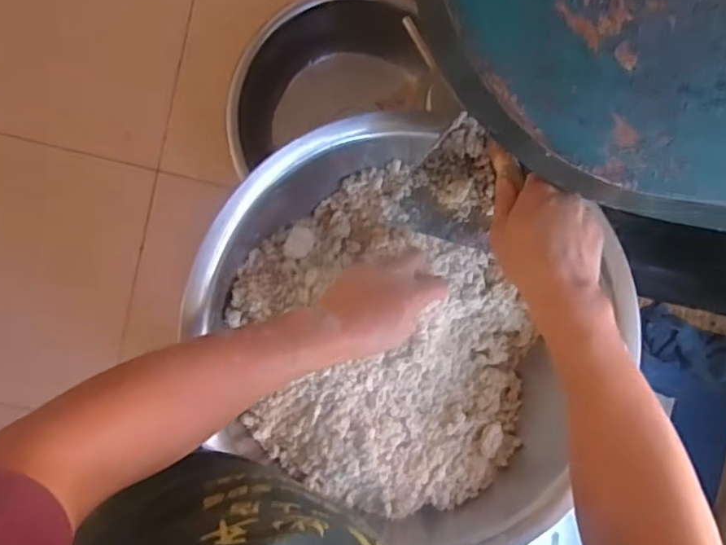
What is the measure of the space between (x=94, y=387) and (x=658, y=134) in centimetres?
36.3

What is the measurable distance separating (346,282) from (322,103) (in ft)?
2.908

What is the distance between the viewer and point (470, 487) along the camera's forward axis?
0.659m

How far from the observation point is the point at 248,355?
460mm

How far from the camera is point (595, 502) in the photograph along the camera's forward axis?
407 millimetres

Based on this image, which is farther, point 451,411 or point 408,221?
point 451,411

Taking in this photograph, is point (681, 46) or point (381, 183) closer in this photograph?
point (681, 46)

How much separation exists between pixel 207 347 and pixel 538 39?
1.002 feet

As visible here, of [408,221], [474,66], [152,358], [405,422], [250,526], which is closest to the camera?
[474,66]

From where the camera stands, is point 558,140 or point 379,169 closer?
point 558,140

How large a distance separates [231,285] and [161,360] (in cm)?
21.3

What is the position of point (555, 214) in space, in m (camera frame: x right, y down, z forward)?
(0.150, -0.045, 0.466)

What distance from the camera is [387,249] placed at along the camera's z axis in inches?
26.58

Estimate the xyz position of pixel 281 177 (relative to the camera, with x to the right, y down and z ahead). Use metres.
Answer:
(-0.080, -0.093, 0.592)

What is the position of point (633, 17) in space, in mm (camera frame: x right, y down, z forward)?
(132, -124, 293)

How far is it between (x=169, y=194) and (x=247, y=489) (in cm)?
106.9

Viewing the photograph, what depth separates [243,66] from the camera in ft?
4.053

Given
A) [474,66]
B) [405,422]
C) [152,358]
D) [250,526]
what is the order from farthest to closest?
[405,422], [152,358], [250,526], [474,66]

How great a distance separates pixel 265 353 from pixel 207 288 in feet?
0.472

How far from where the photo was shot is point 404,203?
1.842 ft

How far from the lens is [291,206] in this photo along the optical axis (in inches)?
27.00

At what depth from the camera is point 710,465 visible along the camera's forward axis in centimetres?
94.1

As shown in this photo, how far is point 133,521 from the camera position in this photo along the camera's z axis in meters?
0.442
